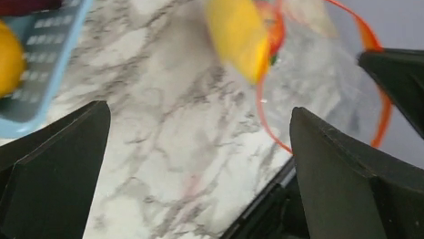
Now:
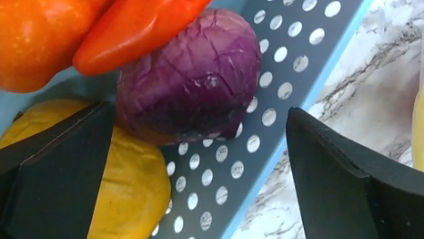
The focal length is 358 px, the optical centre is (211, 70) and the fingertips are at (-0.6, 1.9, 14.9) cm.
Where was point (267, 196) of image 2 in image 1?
[120, 106]
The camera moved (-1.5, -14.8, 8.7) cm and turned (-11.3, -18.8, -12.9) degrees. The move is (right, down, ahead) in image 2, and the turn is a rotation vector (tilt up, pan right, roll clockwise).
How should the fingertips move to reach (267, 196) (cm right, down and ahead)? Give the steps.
Match in image 1: (120, 106)
Lens distortion: small
Corrected for the turn = (120, 106) rotated by (11.3, 18.8, 12.9) degrees = (241, 27)
Disparity in y = 27 − 196 = -169 px
Pixels from centre = 27 − 70 = -43 px
Depth = (focal length × move down − pixels from centre × move ahead) ÷ disparity = (358 × (-14.8) − (-43) × 8.7) ÷ (-169) = (-5298.4 − (-374.1)) ÷ (-169) = -4924.3 ÷ (-169) = 29.1 cm
Right of the camera = (x − centre x) × depth ÷ focal length = (267 − 211) × 29.1 ÷ 358 = 4.6 cm
Down from the camera = (y − centre y) × depth ÷ focal length = (196 − 70) × 29.1 ÷ 358 = 10.2 cm
From the fingertips = (right, down, depth) − fingertips = (4.6, 10.2, 29.1) − (-0.6, 1.9, 14.9) = (5.2, 8.3, 14.2) cm
Is that point where the fingertips would close? no
